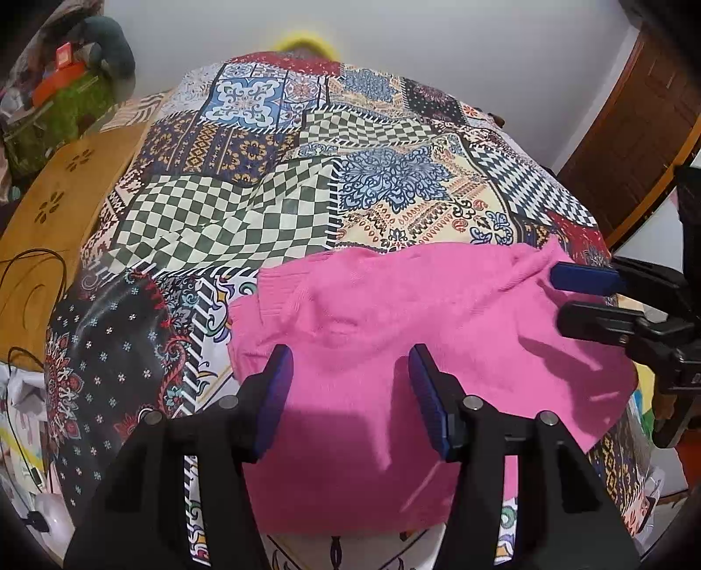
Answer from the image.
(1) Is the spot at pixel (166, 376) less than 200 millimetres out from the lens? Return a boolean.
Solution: True
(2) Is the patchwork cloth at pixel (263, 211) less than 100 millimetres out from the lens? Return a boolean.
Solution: False
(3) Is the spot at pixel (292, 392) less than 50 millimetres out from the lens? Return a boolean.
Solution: False
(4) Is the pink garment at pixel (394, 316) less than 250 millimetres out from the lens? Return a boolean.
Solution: True
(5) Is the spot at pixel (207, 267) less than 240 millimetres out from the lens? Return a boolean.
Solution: True
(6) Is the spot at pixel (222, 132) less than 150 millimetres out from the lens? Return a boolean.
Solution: False
